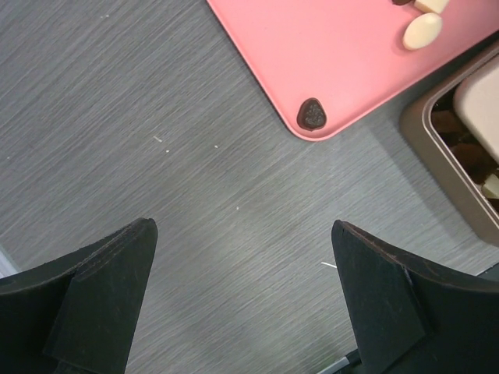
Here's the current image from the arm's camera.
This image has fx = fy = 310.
Which lies nearer to the arm's fingertips, the pink tray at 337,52 or the dark round fluted chocolate at 313,118? The dark round fluted chocolate.
